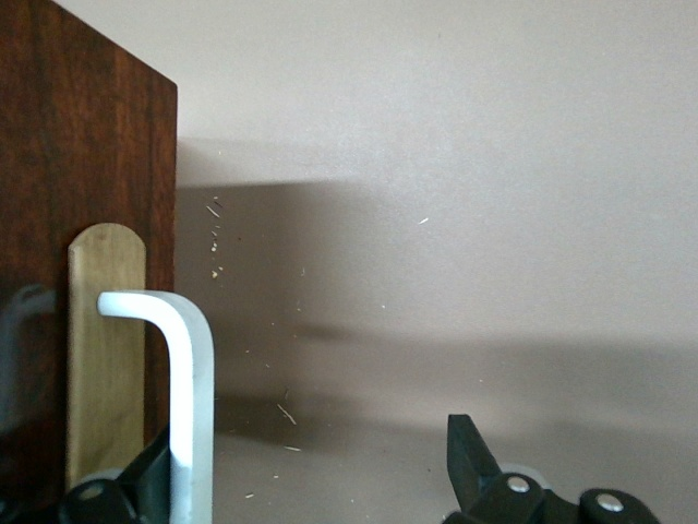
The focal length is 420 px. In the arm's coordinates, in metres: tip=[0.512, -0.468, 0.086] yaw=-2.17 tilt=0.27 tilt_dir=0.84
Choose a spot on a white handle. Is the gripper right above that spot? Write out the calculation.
White handle: pixel (180, 321)
Where the gripper would land: (377, 359)
Gap right in the image ≈ -0.029 m
Gap up in the image ≈ 0.049 m
Image right, in the arm's axes = (cos(yaw), sin(yaw)) = (cos(-2.17), sin(-2.17)) = (-0.564, -0.826)
Image up, in the arm's axes = (-sin(yaw), cos(yaw)) = (0.826, -0.564)
Move = gap right × image right + gap up × image up = -0.029 × (-0.564, -0.826) + 0.049 × (0.826, -0.564) = (0.057, -0.004) m
Target = tip + move = (0.512, -0.468) + (0.057, -0.004) = (0.569, -0.472) m
Length of the move = √(0.057² + (-0.004)²) = 0.057 m
Lined up (within 0.02 m)? 0.057 ≥ 0.02, so no
